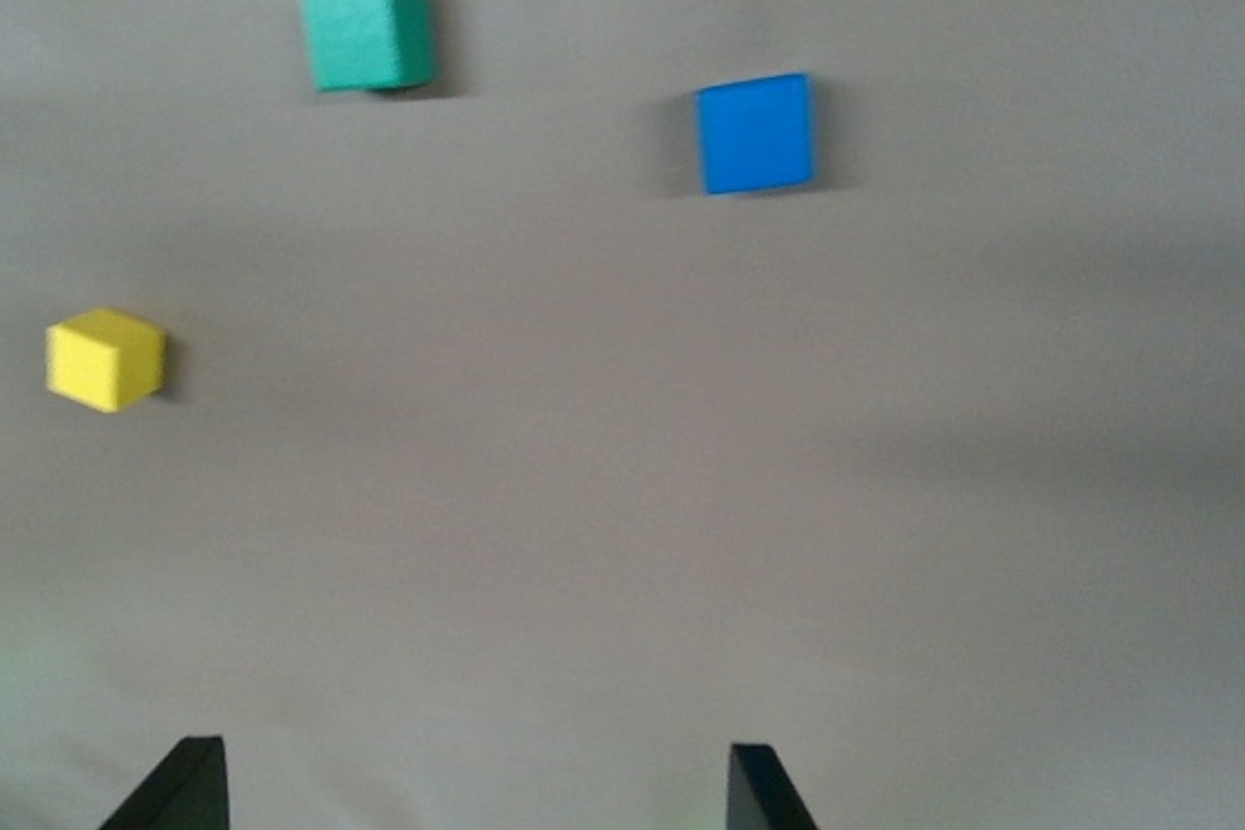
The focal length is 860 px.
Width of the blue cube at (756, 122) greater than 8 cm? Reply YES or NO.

NO

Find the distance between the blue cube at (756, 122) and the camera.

About 40.3 cm from the camera.

